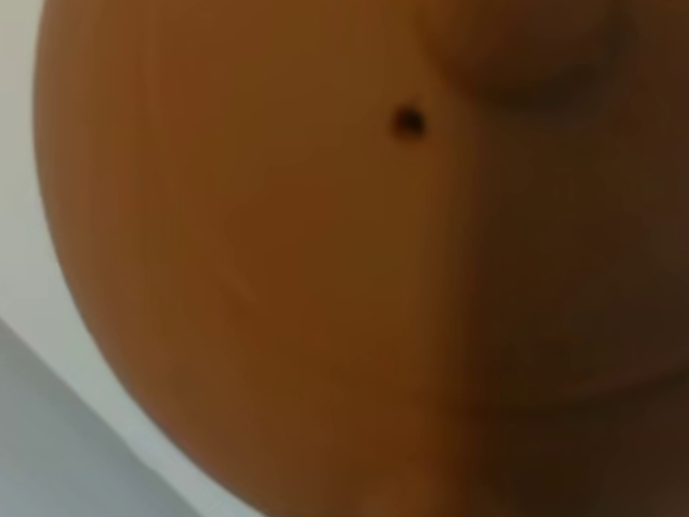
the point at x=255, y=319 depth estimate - 9.5 cm
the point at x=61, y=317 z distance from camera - 31.1 cm
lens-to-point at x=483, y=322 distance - 9.2 cm
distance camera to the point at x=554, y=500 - 9.5 cm
